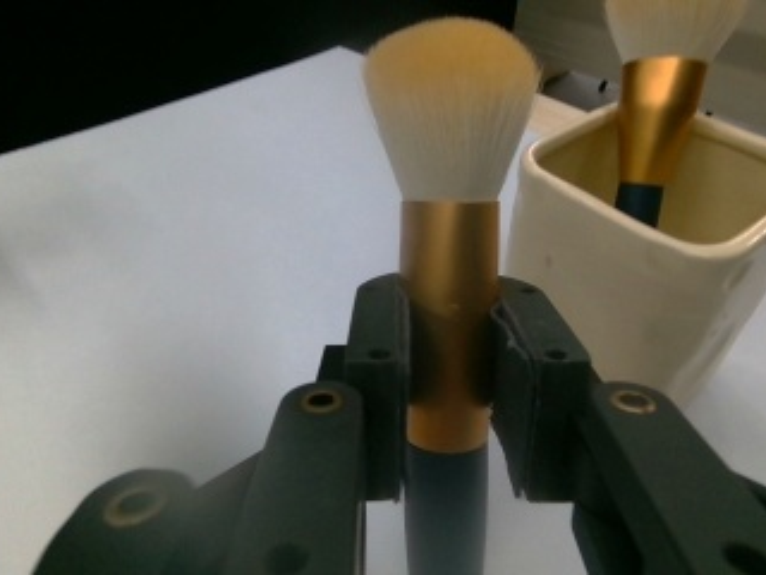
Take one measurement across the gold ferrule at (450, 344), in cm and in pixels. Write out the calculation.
Actual size ≈ 4.2 cm
Edges: (450, 202), (450, 451)
Apparent size = 451 - 202 = 249 px
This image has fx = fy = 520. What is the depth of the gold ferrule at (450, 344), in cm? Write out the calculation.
Depth = focal length · actual size / apparent size = 520 · 4.2 / 249 = 8.8 cm
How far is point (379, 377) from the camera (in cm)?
7.1
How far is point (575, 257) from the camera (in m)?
0.178
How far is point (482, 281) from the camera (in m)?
0.086
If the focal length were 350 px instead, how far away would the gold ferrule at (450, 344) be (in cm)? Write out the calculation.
Depth = focal length · actual size / apparent size = 350 · 4.2 / 249 = 5.9 cm
